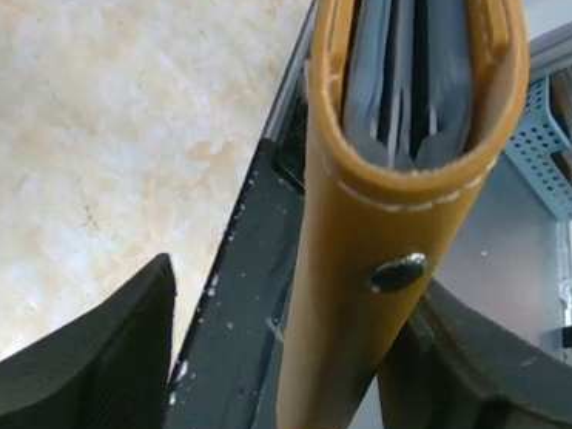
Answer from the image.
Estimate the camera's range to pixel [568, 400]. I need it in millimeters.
Pixel [568, 400] sits about 78 mm away.
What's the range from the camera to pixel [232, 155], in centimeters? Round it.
Looks like 51 cm.
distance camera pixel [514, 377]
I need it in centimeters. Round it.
The camera is 9 cm from pixel [514, 377].
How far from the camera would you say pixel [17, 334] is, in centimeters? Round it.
Depth: 34 cm.
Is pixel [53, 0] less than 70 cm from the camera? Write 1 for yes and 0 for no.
1
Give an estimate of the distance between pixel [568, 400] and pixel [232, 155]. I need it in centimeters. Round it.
Looks like 44 cm.
